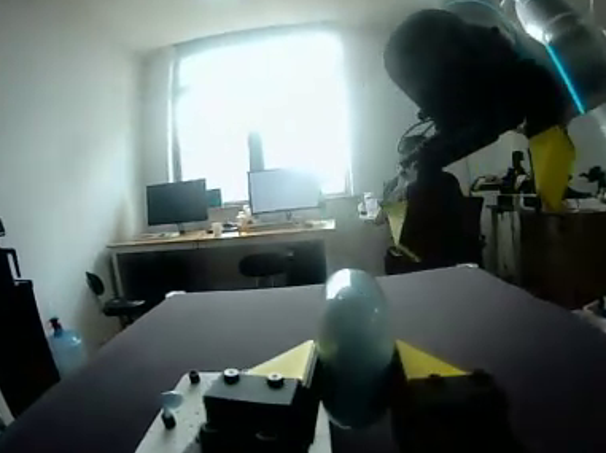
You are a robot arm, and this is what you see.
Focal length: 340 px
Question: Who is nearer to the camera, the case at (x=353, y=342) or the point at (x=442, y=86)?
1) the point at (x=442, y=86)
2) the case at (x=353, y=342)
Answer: 2)

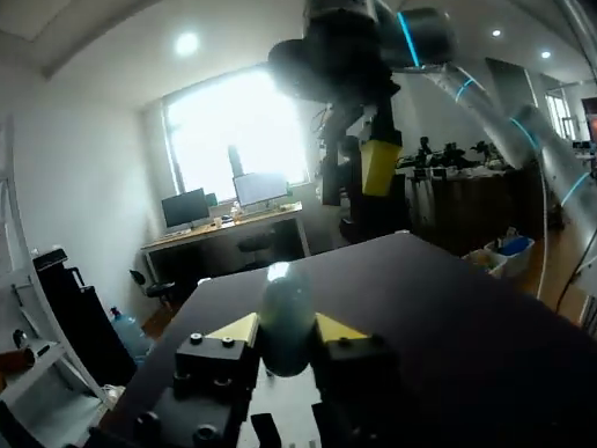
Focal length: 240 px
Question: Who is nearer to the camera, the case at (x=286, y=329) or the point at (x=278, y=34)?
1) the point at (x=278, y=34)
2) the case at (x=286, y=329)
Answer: 2)

